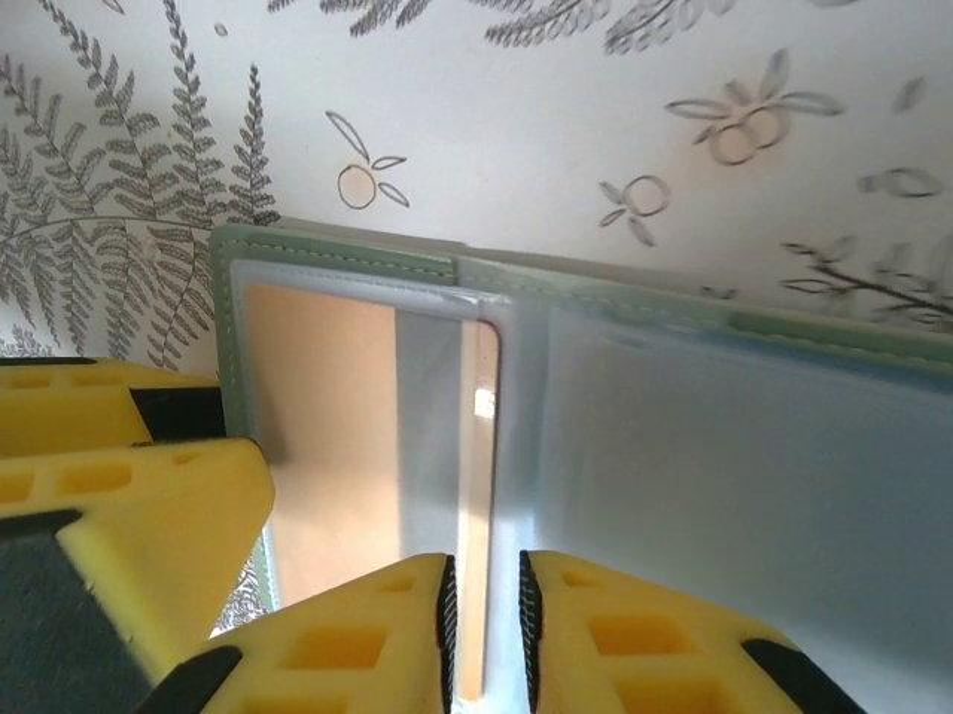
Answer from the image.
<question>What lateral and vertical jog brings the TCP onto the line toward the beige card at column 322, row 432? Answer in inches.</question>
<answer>left by 1.3 inches and up by 0.3 inches</answer>
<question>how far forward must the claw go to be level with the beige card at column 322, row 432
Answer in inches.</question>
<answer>~1.2 inches</answer>
